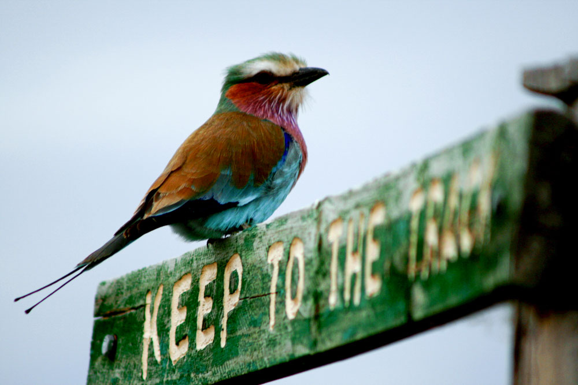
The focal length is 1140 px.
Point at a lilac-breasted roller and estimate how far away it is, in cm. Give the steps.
Pixel: (228, 161)
Edges: (29, 311), (320, 68)
Size in pixels = sqrt((320 - 29)**2 + (311 - 68)**2) = 379 px
Actual size ~ 33.0 cm
Distance from the camera = focal length * actual size / size in pixels = 1140 * 33.0 / 379 = 99.3 cm
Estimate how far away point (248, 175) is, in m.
0.975
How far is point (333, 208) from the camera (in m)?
0.693
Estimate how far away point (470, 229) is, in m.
0.609
